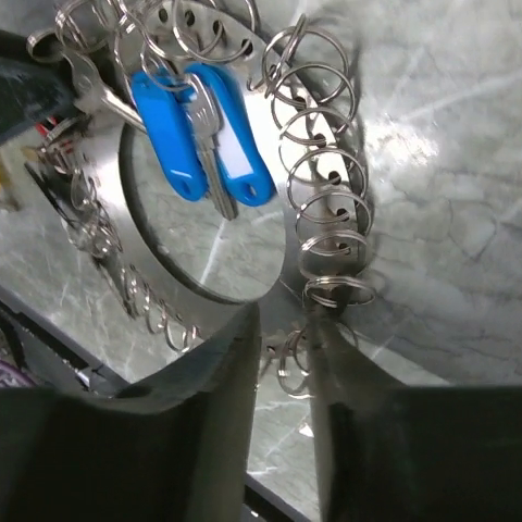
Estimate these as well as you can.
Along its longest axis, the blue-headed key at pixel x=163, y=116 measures 0.045 m.
